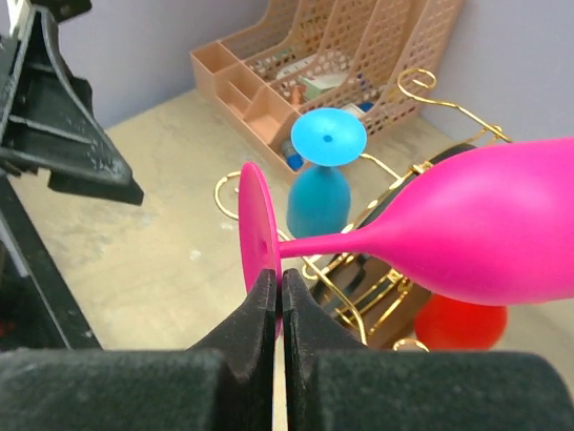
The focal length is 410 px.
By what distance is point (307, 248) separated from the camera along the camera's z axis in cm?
17.4

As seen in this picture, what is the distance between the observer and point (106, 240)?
653 mm

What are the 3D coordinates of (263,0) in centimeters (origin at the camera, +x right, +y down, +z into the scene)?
(-5.0, -44.9, 87.6)

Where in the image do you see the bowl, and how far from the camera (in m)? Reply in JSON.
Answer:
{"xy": [496, 233], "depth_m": 0.167}

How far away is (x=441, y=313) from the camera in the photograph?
422 mm

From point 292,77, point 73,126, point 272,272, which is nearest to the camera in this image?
point 272,272

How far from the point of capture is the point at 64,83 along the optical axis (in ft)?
0.89

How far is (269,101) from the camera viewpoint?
29.36 inches

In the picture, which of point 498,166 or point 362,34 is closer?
point 498,166

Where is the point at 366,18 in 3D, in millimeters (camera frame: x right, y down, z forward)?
(150, -372, 791)

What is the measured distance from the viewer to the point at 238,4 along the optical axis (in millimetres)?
842

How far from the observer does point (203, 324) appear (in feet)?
1.90

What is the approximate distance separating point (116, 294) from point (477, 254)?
554mm

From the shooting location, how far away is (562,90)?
1.969 feet

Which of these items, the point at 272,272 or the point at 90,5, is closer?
the point at 272,272

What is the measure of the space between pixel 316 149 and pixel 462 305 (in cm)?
20.8

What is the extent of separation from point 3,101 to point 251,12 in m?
0.72

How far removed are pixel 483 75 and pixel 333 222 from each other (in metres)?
0.41
